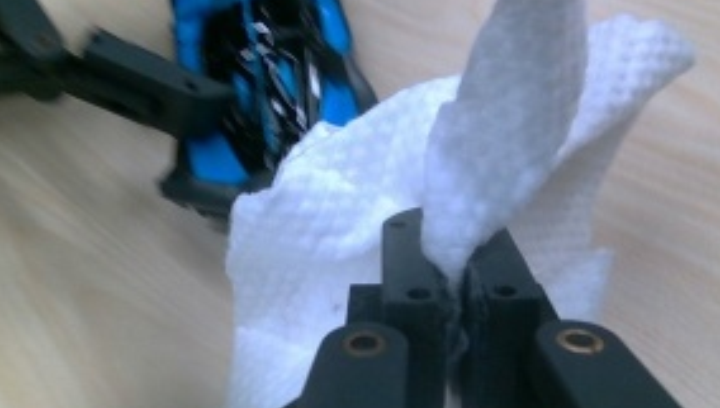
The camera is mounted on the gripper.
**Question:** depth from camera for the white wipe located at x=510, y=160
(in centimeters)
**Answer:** Approximately 8.2 cm

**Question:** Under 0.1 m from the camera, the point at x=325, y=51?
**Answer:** No

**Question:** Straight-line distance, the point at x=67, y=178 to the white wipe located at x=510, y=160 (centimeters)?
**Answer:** Approximately 18.7 cm

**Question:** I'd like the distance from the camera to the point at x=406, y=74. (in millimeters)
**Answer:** Approximately 209 mm

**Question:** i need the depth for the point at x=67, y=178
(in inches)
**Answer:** Approximately 8.4 in

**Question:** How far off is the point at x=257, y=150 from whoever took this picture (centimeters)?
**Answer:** Approximately 16.4 cm

